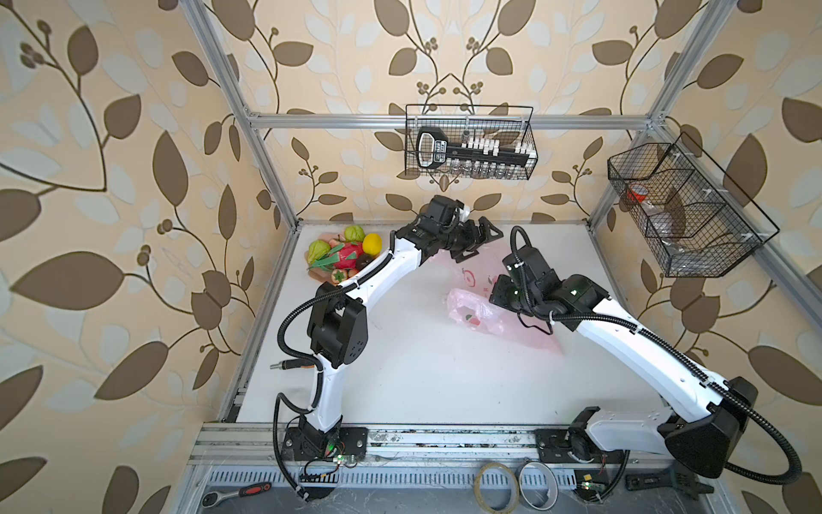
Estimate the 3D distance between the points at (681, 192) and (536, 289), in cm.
56.8
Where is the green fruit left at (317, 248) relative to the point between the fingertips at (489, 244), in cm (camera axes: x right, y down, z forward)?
-52.4, 0.6, 20.3
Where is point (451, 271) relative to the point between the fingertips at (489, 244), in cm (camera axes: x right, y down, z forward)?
-9.0, 8.0, 15.7
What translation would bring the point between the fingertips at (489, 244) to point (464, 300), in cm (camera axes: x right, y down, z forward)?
-8.6, 13.0, -13.7
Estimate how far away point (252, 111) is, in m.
0.926
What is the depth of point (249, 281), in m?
1.002
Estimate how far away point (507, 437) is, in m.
0.770
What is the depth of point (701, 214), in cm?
73.8
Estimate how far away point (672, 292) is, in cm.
88.8
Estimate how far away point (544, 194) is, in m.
1.155
